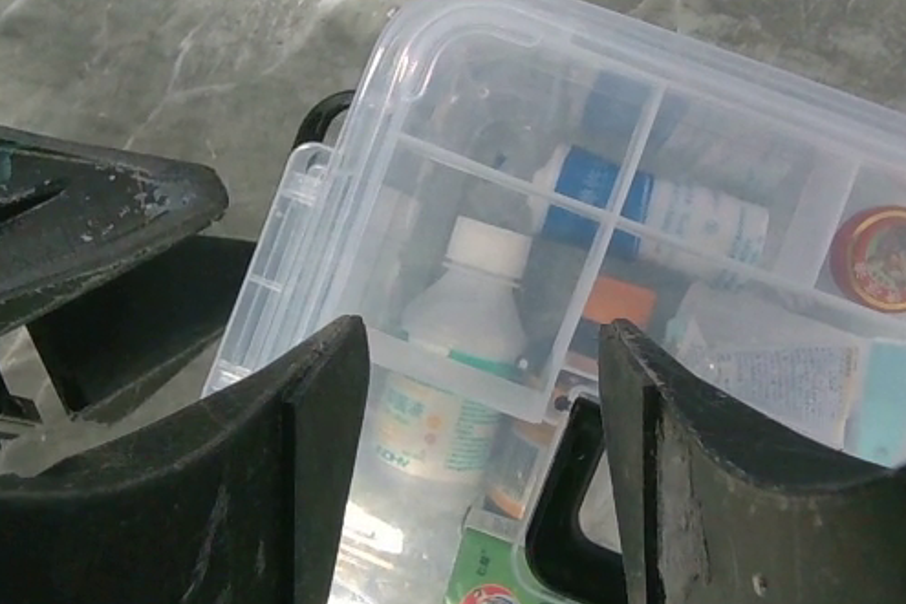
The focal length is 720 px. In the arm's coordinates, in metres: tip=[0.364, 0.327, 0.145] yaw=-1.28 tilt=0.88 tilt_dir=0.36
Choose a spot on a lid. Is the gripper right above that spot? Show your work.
Lid: pixel (482, 246)
Going straight down, the gripper lands at: (500, 320)
Offset right in the picture ~ -0.004 m
Offset up in the picture ~ 0.017 m
Picture right, in the arm's axes = (cos(yaw), sin(yaw)) = (cos(-1.28), sin(-1.28)) = (0.287, -0.958)
Picture up, in the arm's axes = (-sin(yaw), cos(yaw)) = (0.958, 0.287)
Move = offset right * picture right + offset up * picture up = -0.004 * (0.287, -0.958) + 0.017 * (0.958, 0.287) = (0.015, 0.009) m
Target = tip + move = (0.364, 0.327) + (0.015, 0.009) = (0.379, 0.336) m
Distance to move = sqrt(0.015**2 + 0.009**2) = 0.017 m
Lined up (within 0.02 m)? 0.017 < 0.02, so yes
